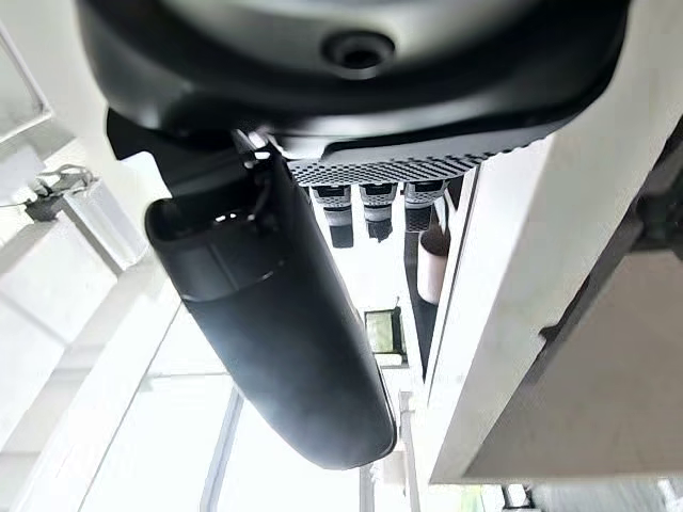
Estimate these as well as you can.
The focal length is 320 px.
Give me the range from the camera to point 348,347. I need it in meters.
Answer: Maybe 0.07 meters.
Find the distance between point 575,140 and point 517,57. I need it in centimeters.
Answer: 7 centimeters or so.
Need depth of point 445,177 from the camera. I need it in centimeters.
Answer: Roughly 9 centimeters.
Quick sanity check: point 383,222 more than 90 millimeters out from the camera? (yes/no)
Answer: yes
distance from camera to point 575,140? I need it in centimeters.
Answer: 9 centimeters from the camera.
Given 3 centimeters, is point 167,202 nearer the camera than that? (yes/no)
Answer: no
